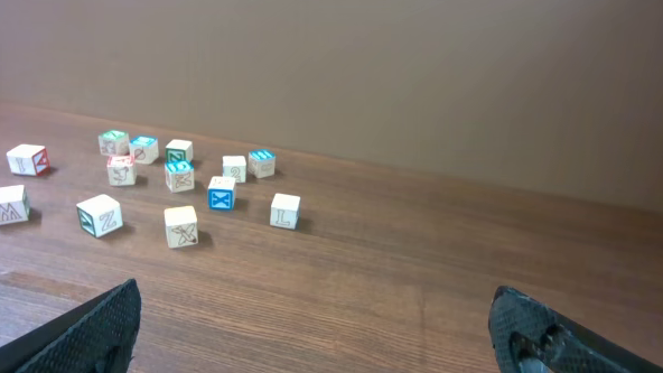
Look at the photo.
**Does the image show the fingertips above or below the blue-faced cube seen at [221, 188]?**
below

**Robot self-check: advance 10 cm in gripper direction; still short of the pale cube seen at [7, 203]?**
yes

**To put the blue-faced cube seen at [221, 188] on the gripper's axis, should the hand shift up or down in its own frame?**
down

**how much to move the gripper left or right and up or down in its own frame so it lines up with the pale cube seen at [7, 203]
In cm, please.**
left 31.9 cm; down 11.3 cm

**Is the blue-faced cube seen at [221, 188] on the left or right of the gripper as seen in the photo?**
left

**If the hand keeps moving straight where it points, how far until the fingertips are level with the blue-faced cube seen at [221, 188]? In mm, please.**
319 mm

